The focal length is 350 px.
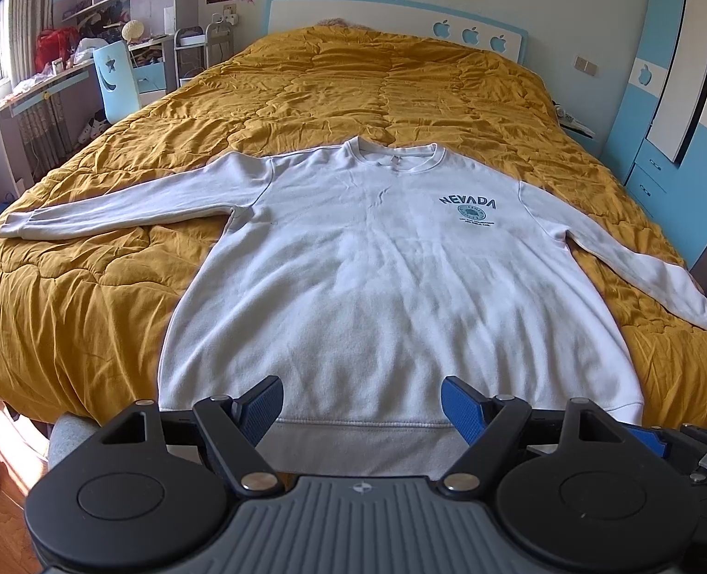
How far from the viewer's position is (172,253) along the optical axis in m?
0.370

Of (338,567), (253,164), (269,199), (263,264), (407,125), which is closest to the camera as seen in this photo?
(338,567)

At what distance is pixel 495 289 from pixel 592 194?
1.895 feet

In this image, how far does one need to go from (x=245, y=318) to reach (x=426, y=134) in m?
0.628

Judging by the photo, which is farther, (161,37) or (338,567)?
(161,37)

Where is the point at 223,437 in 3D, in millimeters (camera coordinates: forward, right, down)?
(77, -33, 38)

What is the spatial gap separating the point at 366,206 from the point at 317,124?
333 mm

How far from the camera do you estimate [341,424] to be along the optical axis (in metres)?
0.240

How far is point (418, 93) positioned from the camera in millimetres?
1163

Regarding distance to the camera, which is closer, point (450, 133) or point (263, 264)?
point (263, 264)

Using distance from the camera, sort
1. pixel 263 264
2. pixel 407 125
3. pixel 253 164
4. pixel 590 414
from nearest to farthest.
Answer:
pixel 590 414
pixel 263 264
pixel 253 164
pixel 407 125

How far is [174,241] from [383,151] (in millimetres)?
428

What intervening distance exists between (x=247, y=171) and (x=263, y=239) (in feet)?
0.652

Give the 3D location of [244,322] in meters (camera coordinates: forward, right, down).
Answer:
(0.283, -0.092, 0.030)

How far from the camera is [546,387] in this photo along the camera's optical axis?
0.258 metres

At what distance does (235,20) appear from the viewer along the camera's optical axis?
1.528 m

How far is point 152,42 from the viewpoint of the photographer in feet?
4.177

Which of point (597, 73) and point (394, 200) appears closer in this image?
point (394, 200)

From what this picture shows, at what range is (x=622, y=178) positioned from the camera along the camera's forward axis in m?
1.644

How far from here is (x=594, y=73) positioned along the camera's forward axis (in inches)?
58.96

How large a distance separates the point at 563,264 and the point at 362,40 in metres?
1.533

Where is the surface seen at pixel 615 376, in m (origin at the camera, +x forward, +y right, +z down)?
(0.267, 0.265, 0.089)

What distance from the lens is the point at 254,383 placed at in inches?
9.75
